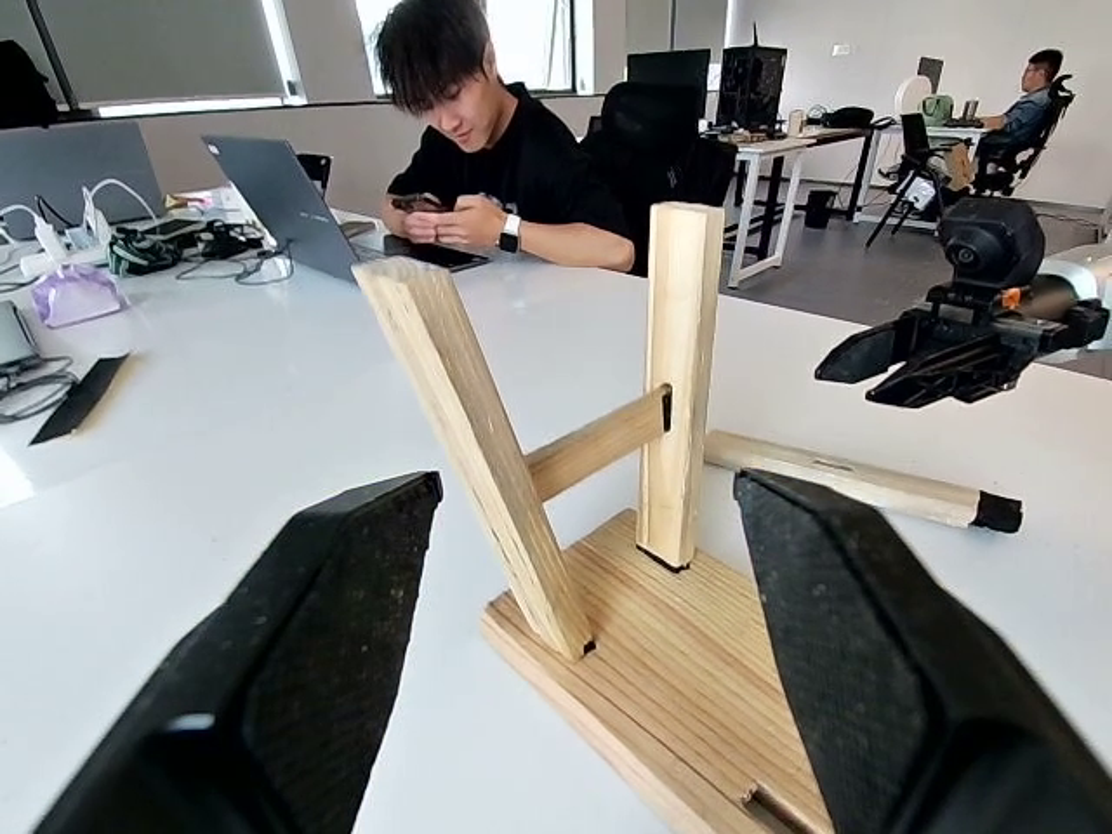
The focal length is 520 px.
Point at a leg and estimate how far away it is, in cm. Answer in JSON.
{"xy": [685, 264], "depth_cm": 25.8}
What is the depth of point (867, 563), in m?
0.063
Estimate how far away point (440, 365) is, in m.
0.187
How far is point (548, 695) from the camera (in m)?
0.276
